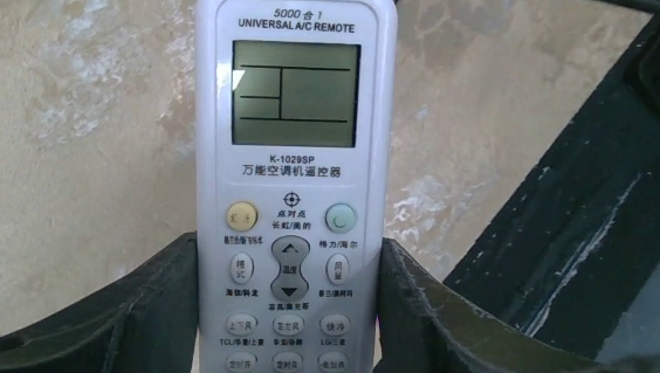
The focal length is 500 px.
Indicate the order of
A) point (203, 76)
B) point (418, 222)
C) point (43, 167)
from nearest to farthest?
point (203, 76) < point (43, 167) < point (418, 222)

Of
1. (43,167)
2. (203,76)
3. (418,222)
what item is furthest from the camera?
(418,222)

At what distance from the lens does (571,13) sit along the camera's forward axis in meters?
0.296

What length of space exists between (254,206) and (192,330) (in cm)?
3.4

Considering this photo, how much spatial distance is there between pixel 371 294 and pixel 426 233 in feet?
0.442

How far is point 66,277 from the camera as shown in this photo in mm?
204

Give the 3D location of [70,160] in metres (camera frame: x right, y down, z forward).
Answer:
(-0.107, -0.011, 0.203)

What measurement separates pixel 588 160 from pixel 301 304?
23.9 cm

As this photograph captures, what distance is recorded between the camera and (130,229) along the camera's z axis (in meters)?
0.212

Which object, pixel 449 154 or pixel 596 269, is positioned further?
pixel 596 269

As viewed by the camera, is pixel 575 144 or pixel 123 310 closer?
pixel 123 310

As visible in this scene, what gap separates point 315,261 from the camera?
0.129 metres

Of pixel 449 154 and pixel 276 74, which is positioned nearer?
pixel 276 74

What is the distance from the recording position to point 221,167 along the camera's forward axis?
4.82 inches

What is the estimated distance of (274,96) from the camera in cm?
12.0

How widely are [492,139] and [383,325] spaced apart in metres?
0.175

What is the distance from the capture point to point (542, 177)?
290mm

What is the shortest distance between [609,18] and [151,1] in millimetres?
267

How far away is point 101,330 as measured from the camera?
0.252 feet

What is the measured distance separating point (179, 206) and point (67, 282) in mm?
54

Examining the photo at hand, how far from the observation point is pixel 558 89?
0.293 m

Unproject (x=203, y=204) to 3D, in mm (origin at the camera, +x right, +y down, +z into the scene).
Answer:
(-32, 4, 125)

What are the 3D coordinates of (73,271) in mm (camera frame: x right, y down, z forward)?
(-106, 35, 204)
